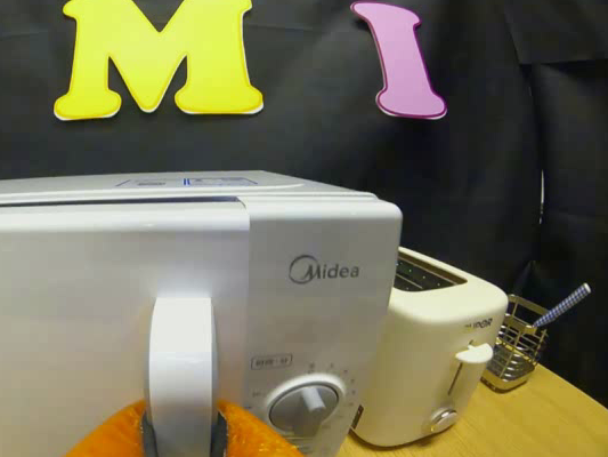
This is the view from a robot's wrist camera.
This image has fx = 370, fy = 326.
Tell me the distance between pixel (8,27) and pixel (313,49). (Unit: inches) About 21.9 inches.
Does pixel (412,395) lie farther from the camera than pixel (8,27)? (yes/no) No.
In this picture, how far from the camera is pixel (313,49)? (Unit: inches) About 23.7 inches.
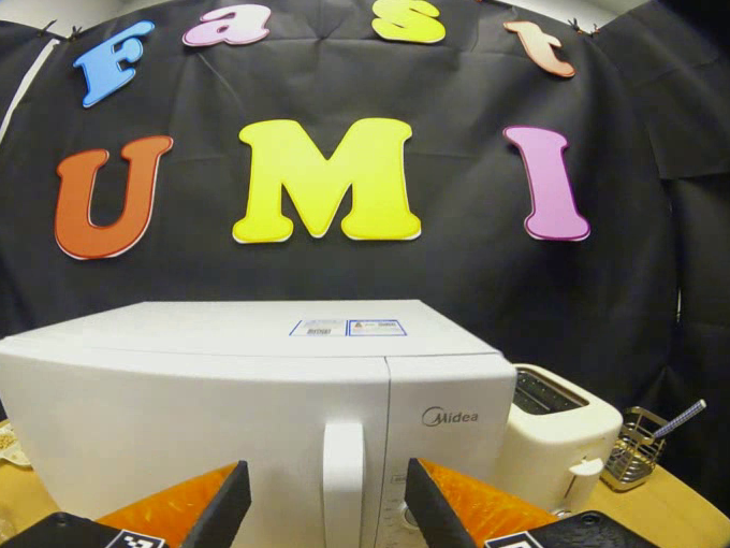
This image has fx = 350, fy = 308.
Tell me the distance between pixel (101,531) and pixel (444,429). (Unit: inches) About 6.4 inches.
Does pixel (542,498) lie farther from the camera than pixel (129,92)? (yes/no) No.
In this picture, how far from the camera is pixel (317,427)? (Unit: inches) About 6.0 inches.
